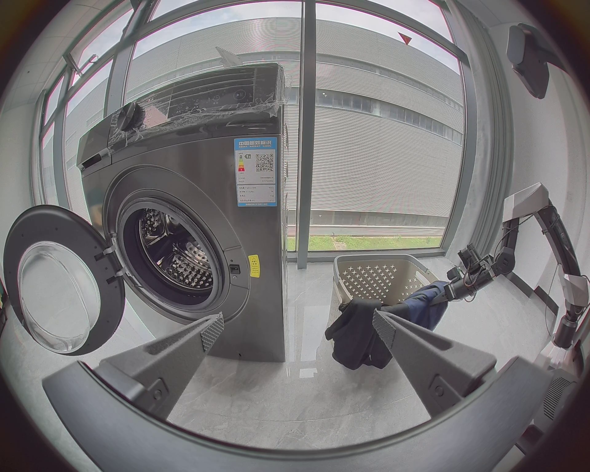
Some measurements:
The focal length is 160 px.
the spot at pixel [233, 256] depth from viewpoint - 310 millimetres
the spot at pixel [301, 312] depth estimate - 760 millimetres
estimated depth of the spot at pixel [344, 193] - 1054 millimetres
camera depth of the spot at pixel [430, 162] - 961 millimetres
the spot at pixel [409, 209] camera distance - 1125 millimetres
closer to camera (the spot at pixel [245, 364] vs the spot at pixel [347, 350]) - the spot at pixel [347, 350]
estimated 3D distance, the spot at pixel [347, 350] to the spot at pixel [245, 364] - 402 millimetres
